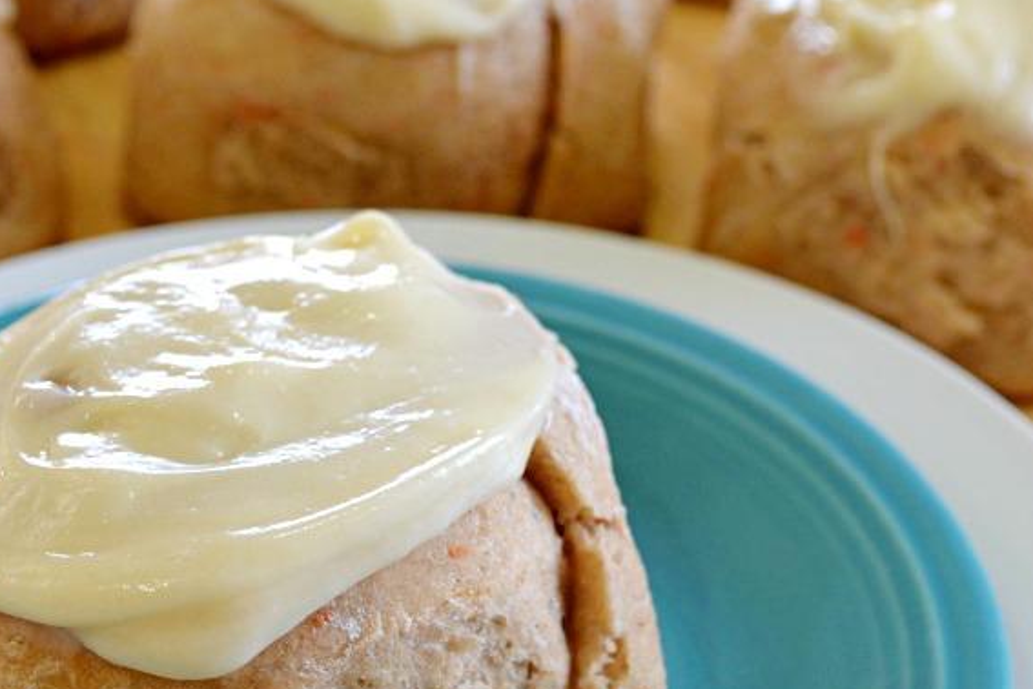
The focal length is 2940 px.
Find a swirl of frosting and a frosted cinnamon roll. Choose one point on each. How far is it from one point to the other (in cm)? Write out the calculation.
Swirl of frosting: at (226, 438), depth ≈ 28.4 cm
Frosted cinnamon roll: at (399, 31), depth ≈ 38.5 cm
Difference across the image ≈ 5.1 cm
Depth difference = 38.5 - 28.4 = 10.1 cm
Total distance = sqrt(difference across the image^2 + depth difference^2) = sqrt(5.1^2 + 10.1^2) = 11.3 cm
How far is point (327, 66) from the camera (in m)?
0.390
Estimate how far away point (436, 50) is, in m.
0.389
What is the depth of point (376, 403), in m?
0.287
